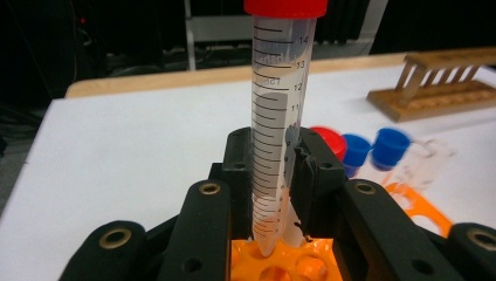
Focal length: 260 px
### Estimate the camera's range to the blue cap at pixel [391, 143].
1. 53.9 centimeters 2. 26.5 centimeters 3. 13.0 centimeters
3.

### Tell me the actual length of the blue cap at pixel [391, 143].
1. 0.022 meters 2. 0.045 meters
1.

